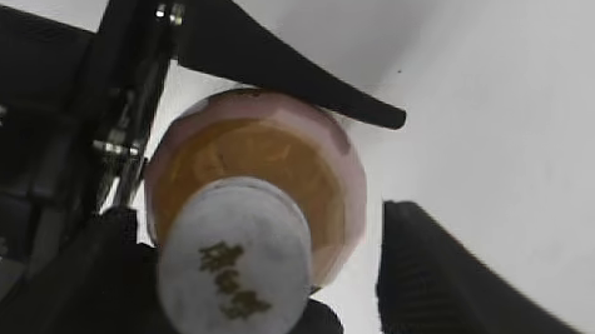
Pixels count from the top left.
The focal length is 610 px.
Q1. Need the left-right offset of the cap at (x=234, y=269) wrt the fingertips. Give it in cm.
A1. 0.5cm to the left.

